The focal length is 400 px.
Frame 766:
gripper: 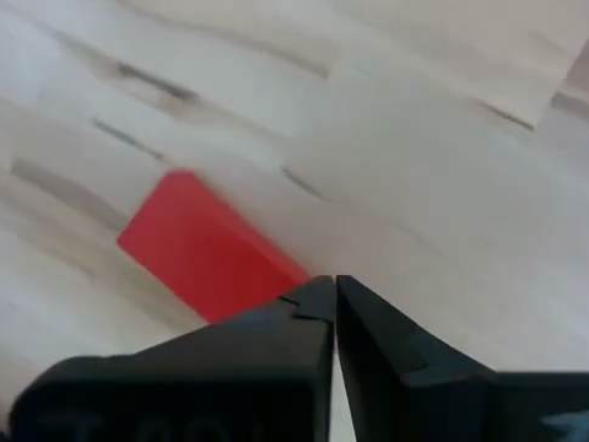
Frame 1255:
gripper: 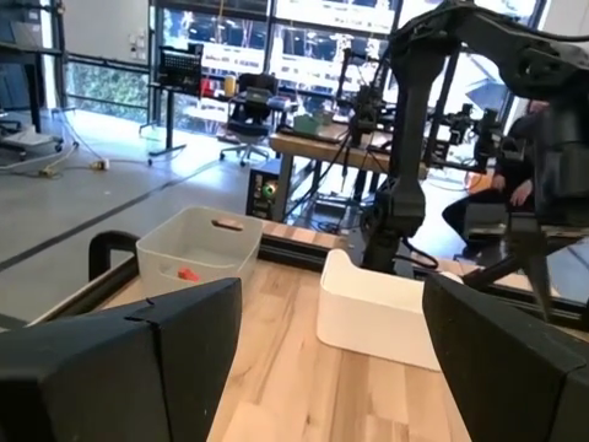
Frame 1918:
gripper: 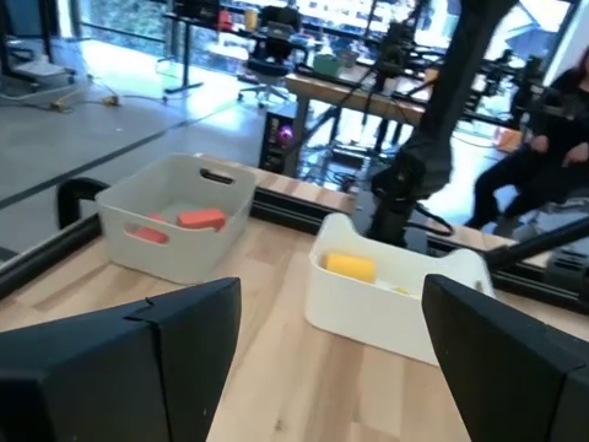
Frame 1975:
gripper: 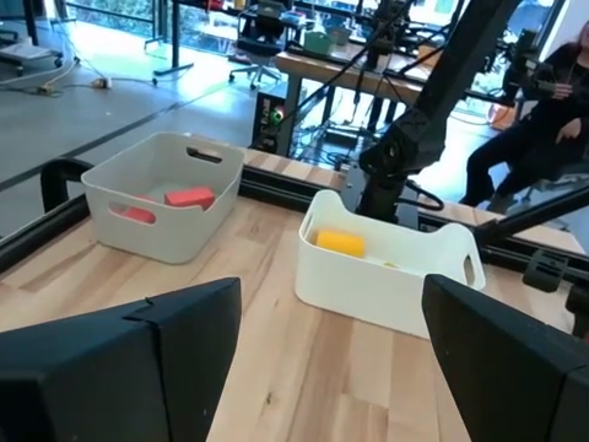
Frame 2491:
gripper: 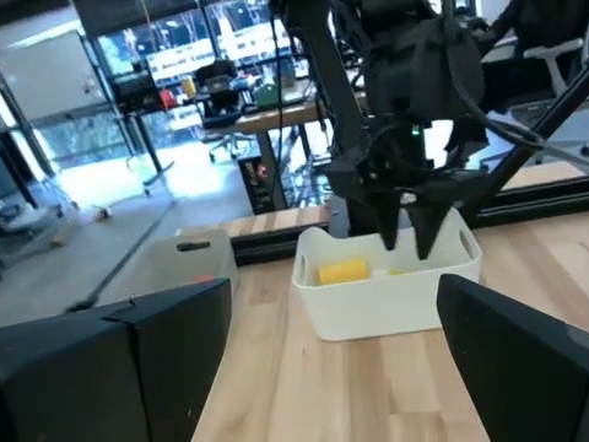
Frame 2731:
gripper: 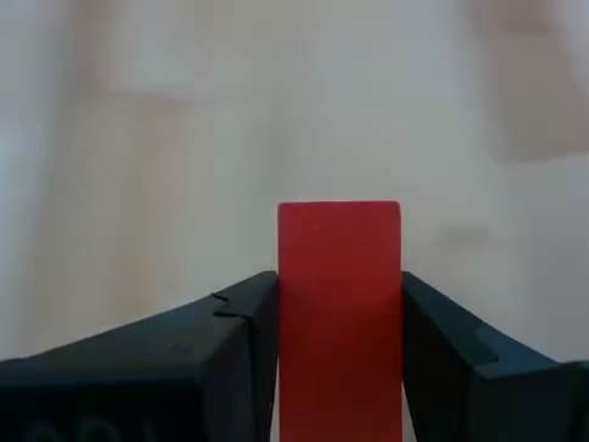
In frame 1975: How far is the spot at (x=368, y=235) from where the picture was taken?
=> 0.530m
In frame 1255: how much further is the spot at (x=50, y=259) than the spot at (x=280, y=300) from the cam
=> 1.619m
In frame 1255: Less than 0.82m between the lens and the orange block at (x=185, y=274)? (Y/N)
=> Y
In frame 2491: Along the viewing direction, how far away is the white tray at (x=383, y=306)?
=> 0.420m
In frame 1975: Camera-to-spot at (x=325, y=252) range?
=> 0.404m
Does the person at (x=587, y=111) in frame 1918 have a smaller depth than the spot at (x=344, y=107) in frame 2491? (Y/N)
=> N
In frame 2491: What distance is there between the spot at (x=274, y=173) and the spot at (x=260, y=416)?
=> 1.786m
